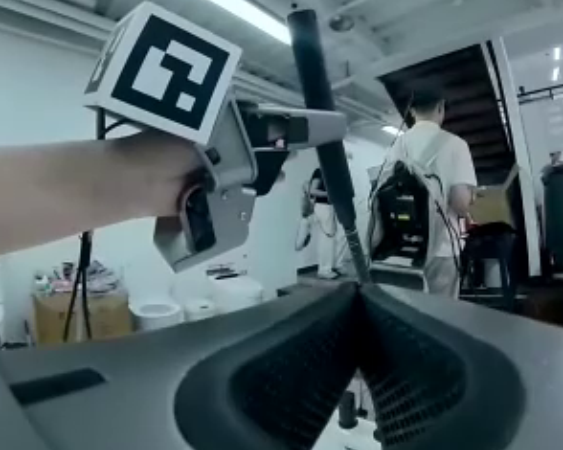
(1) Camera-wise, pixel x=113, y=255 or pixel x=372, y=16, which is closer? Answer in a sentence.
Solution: Between pixel x=113, y=255 and pixel x=372, y=16, the one closer to the camera is pixel x=372, y=16.
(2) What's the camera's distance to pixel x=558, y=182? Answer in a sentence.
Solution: By my estimate, pixel x=558, y=182 is 2.51 meters from the camera.
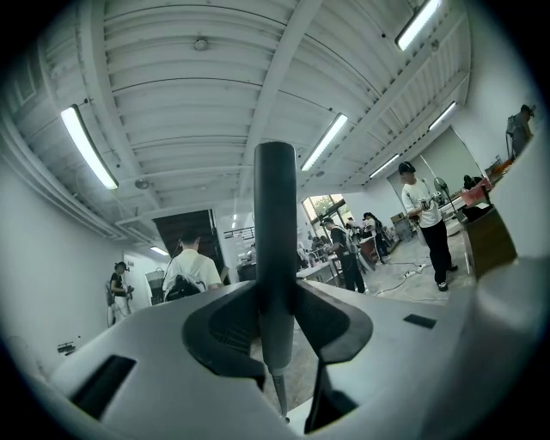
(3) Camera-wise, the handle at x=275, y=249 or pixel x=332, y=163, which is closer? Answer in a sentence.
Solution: Between the handle at x=275, y=249 and pixel x=332, y=163, the one closer to the camera is the handle at x=275, y=249.
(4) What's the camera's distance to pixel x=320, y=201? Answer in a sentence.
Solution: By my estimate, pixel x=320, y=201 is 7.51 meters from the camera.
